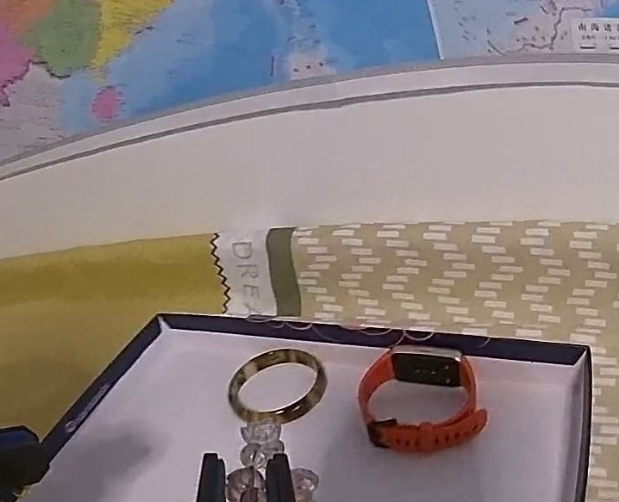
closer to viewer pixel (x=560, y=120) vs pixel (x=332, y=184) ... pixel (x=560, y=120)
closer to viewer pixel (x=602, y=494) vs pixel (x=476, y=366) ... pixel (x=602, y=494)
closer to viewer pixel (x=453, y=498) vs pixel (x=510, y=10) ... pixel (x=453, y=498)
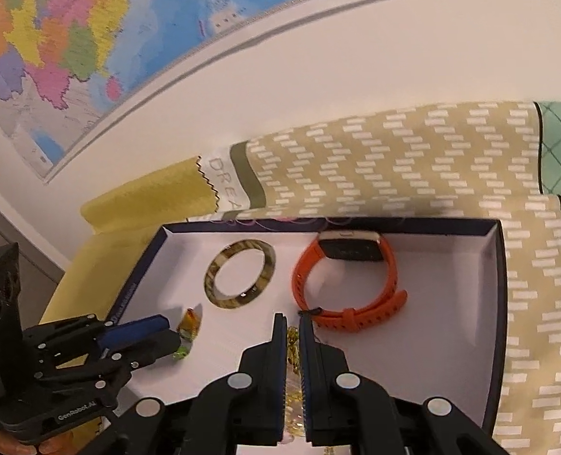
closer to viewer pixel (x=452, y=289) vs pixel (x=121, y=394) ... pixel (x=452, y=289)
closer to viewer pixel (x=255, y=52) vs pixel (x=502, y=132) ... pixel (x=502, y=132)
closer to viewer pixel (x=217, y=210) vs pixel (x=309, y=209) ... pixel (x=309, y=209)
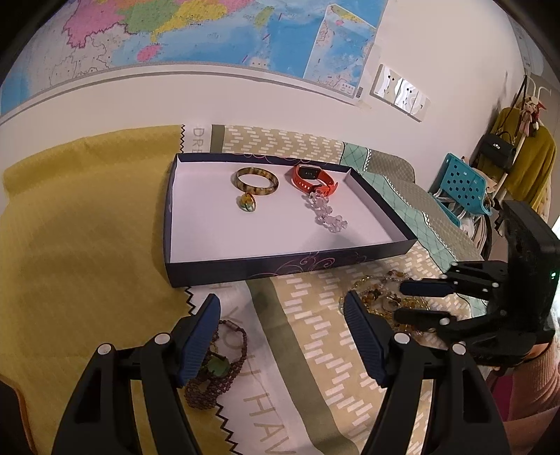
closer to viewer pixel (x=356, y=146) vs pixel (x=346, y=245) ... pixel (x=346, y=245)
closer to viewer pixel (x=247, y=72) vs pixel (x=97, y=242) ... pixel (x=97, y=242)
closer to viewer pixel (x=245, y=302) vs pixel (x=314, y=212) ... pixel (x=245, y=302)
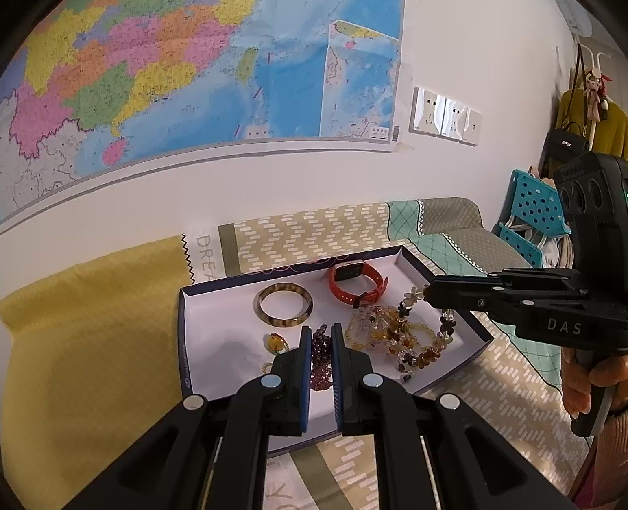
closer to viewer pixel (x=478, y=362) vs pixel (x=423, y=302) ... pixel (x=478, y=362)
closer to viewer pixel (x=155, y=94) vs pixel (x=518, y=185) ... pixel (x=155, y=94)
